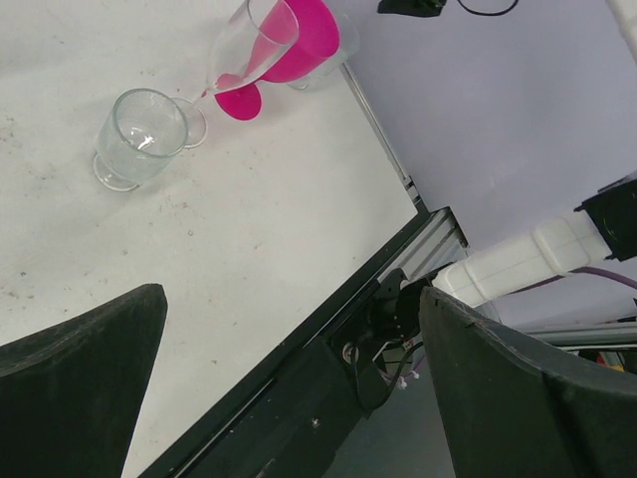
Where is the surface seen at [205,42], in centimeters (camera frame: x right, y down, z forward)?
(-15.4, -26.7, 58.1)

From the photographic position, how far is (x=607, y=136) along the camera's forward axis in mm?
635

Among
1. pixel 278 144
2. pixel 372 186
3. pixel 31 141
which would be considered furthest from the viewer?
pixel 372 186

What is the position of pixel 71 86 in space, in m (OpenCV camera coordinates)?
(-0.267, -0.165, 0.455)

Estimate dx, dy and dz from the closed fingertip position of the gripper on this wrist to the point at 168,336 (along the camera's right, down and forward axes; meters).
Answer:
(-0.153, 0.086, 0.311)

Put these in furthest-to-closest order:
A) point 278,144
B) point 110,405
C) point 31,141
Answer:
point 278,144 → point 31,141 → point 110,405

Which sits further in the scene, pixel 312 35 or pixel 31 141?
pixel 312 35

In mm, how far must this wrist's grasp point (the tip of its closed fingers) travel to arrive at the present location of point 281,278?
423

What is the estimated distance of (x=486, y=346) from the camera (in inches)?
3.71

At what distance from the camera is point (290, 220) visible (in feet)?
1.97

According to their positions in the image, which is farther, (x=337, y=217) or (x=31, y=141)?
(x=337, y=217)

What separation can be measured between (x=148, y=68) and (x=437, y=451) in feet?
2.25

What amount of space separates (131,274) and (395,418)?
428mm

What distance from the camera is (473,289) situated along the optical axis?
0.50 metres

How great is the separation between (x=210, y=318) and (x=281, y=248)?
5.45 inches

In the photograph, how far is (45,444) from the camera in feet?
0.26

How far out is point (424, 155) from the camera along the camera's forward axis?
82.4 cm

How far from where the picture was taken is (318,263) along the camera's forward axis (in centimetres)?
61.5

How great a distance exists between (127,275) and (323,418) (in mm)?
305

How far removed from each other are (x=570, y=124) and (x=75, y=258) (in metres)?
0.69

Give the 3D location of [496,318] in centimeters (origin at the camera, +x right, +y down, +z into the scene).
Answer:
(36.1, 16.1, 88.3)

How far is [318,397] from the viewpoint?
1.831ft

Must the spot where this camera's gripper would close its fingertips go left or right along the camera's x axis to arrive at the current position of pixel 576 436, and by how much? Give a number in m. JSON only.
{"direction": "right", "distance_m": 0.047}

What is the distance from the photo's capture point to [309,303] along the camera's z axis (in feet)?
1.93

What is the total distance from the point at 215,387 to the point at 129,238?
0.19m

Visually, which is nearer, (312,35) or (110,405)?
(110,405)

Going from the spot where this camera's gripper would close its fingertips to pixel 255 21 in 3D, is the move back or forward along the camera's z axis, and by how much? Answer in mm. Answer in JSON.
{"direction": "forward", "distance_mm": 209}
